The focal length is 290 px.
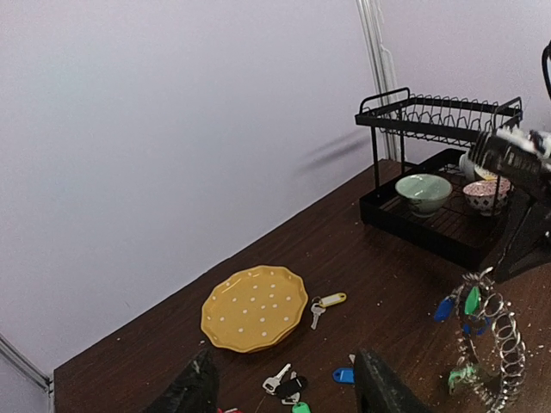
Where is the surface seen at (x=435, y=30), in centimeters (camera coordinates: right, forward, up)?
(39.6, 58.2, 48.3)

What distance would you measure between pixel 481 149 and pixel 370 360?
0.515 ft

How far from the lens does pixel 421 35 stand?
0.623 m

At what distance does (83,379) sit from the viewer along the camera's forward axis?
0.423m

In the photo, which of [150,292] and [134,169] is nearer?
[134,169]

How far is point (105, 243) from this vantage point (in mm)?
492

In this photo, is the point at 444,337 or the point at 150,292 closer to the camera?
the point at 444,337

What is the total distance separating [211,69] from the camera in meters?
0.524

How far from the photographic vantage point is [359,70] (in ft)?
2.470

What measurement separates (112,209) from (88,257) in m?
0.111

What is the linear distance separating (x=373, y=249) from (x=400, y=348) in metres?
0.232

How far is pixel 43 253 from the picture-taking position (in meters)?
0.418

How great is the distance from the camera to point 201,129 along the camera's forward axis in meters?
0.550

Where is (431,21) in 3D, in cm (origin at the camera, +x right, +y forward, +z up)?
(38.6, 57.3, 50.4)

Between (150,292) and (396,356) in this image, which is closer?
(396,356)

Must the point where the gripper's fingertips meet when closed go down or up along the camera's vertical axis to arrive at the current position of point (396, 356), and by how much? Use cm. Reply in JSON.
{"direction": "down", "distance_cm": 14.5}

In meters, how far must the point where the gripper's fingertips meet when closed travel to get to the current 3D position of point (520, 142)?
0.181

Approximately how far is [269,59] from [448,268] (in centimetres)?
56.8

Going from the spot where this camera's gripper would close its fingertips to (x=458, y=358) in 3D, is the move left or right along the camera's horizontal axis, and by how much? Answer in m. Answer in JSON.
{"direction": "right", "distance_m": 0.237}

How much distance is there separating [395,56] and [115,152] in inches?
30.72

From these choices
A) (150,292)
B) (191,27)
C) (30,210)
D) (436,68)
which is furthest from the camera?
(436,68)

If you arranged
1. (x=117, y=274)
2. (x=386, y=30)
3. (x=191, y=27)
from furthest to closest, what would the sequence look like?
1. (x=386, y=30)
2. (x=117, y=274)
3. (x=191, y=27)

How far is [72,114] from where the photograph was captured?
39.8cm

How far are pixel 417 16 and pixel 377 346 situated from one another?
2.585ft

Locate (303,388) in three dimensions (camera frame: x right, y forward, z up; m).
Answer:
(0.027, 0.348, -0.238)

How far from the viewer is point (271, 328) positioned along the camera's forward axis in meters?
0.446

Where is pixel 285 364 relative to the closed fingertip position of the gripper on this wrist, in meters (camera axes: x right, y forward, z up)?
(0.001, 0.297, -0.169)
